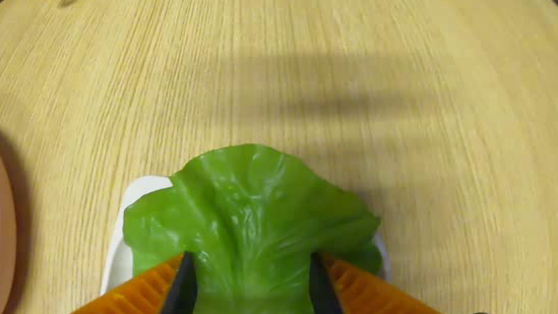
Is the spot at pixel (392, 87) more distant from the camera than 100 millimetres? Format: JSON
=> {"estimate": true}
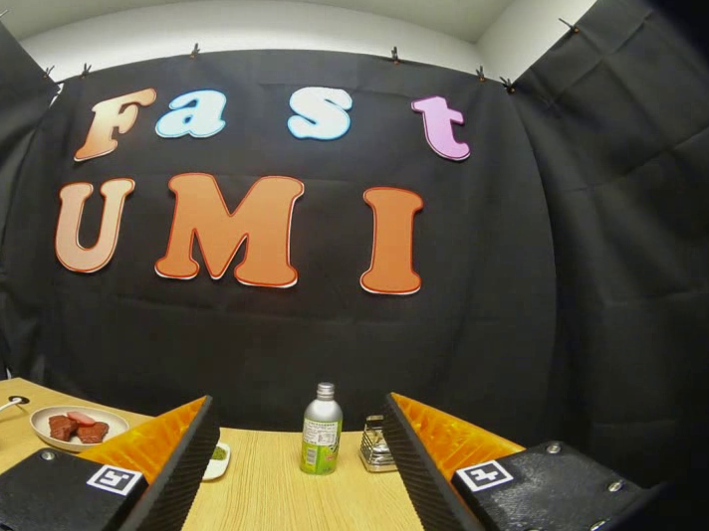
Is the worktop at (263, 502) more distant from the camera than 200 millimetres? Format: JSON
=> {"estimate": true}
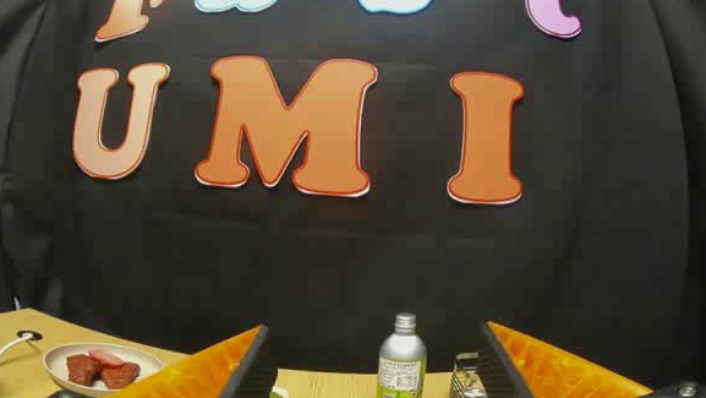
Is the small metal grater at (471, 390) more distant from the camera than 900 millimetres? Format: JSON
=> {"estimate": false}
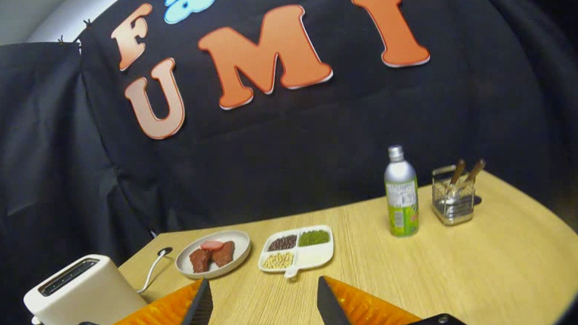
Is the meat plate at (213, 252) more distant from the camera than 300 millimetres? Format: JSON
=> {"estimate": true}
